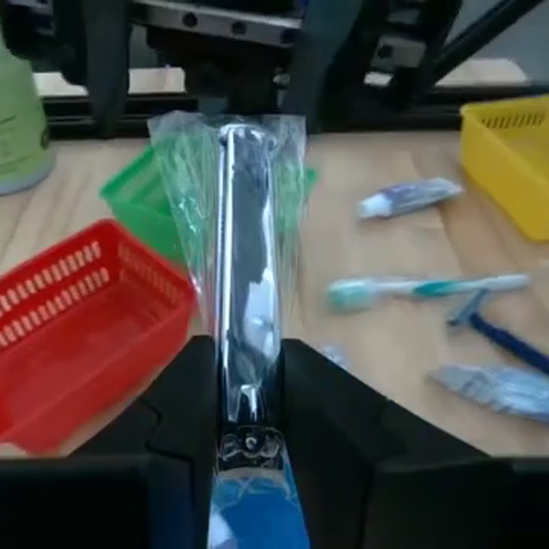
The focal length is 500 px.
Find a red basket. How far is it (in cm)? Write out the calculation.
Pixel: (58, 336)
Endpoints: (26, 263), (112, 403)
Size in the image = √((112 - 26)² + (403 - 263)²) = 164 px
Physical size ≈ 11.5 cm
Distance = focal length × physical size / size in the image = 500 × 11.5 / 164 = 35.1 cm
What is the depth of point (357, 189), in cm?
48.2
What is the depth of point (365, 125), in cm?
55.1
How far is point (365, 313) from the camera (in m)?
0.374
